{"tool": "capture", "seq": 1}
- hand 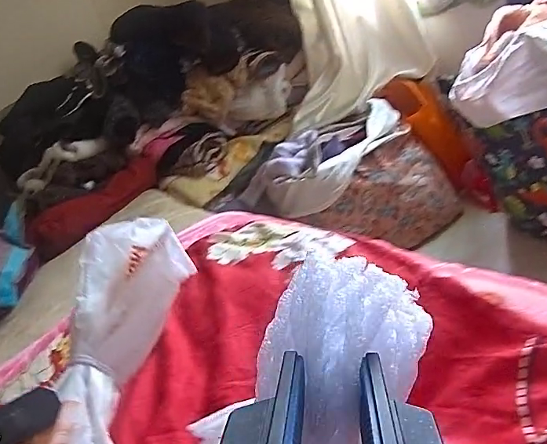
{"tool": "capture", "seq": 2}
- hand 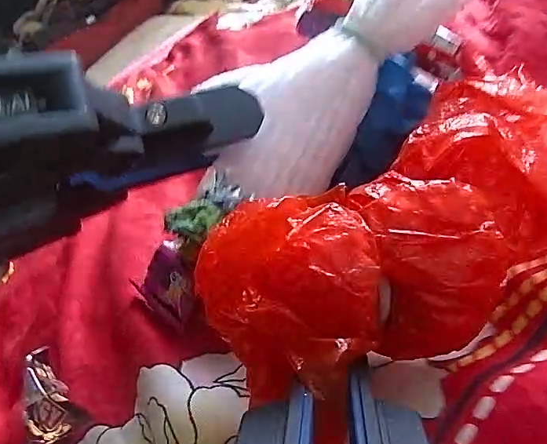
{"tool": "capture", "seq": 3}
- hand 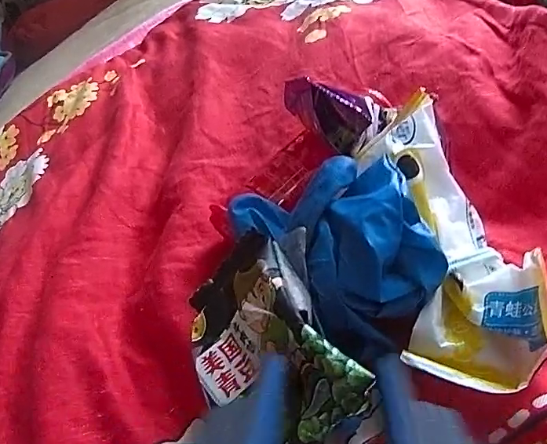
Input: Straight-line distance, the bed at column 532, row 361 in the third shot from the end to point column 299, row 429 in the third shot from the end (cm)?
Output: 26.5
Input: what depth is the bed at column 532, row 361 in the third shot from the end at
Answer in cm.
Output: 28.7
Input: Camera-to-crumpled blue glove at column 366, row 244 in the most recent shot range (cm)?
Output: 12.5
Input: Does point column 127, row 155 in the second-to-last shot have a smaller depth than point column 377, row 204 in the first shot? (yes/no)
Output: Yes
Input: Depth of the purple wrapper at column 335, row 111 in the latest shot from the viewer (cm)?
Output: 17.6
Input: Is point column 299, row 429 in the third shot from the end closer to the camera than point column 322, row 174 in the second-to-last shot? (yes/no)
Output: Yes
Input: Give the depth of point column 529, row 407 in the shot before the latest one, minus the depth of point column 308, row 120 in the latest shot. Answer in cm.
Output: -8.5
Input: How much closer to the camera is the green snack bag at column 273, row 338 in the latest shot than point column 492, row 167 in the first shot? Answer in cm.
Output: 106.5
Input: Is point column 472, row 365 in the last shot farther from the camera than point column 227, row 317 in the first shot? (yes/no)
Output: No
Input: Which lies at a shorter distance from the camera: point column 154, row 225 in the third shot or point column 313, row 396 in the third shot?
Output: point column 313, row 396 in the third shot
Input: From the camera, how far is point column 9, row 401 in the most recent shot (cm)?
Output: 18.9
